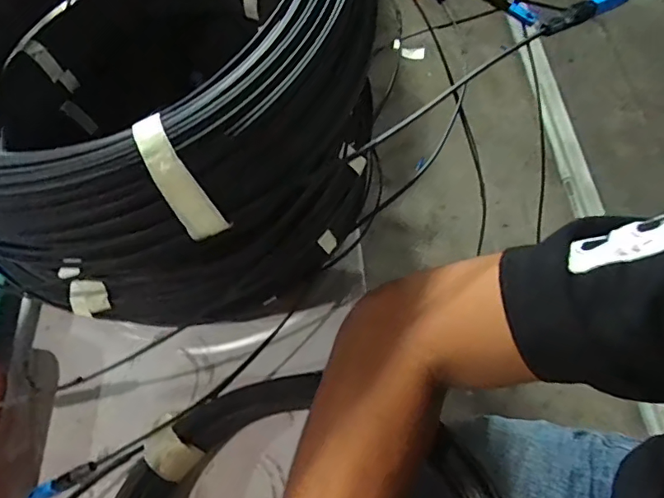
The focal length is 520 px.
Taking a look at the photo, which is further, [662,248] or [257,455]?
[257,455]

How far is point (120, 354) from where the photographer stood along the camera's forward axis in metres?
0.441

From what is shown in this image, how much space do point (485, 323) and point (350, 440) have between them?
9.9 cm

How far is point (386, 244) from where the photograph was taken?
4.422 ft

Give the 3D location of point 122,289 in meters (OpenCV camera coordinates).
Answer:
(-0.128, 0.025, 0.318)

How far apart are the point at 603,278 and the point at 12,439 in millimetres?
433

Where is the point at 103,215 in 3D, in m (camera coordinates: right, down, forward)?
(-0.110, -0.016, 0.249)

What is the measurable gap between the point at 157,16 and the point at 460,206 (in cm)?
99.8

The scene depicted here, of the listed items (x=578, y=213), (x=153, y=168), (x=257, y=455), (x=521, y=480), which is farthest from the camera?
(x=578, y=213)

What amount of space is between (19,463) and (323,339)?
24.8 centimetres

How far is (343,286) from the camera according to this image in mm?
450

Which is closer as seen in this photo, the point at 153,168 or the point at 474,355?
the point at 153,168

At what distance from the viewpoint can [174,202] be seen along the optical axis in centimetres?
24.8

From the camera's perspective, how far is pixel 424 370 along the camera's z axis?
295mm

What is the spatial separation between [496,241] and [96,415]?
1058mm

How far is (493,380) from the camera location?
0.965 ft

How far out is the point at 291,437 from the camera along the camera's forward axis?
390 mm

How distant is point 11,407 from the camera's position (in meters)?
0.421

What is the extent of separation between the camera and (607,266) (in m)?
0.251

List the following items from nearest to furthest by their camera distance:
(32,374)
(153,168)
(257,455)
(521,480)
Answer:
(153,168) < (257,455) < (32,374) < (521,480)

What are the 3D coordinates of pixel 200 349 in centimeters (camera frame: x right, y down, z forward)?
(-11.0, 8.4, 43.5)

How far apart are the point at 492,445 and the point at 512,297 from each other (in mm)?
298

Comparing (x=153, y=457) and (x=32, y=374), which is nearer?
(x=153, y=457)
